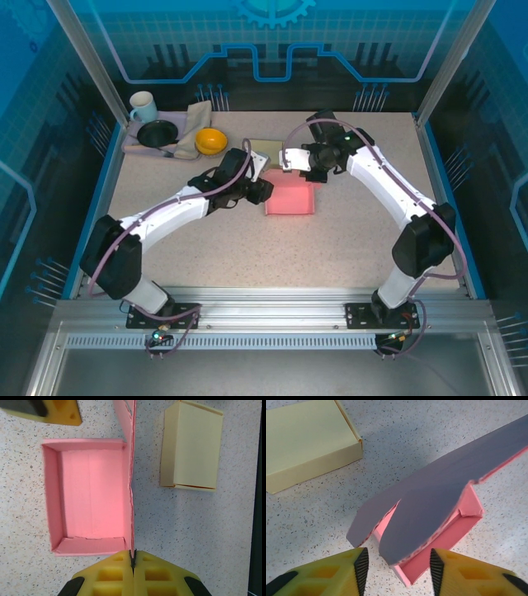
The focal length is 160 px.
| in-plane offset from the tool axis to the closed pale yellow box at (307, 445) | left by 0.130 m, then up by 0.038 m |
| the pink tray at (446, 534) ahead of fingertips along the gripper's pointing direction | 0.125 m |
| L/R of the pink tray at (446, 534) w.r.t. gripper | right |
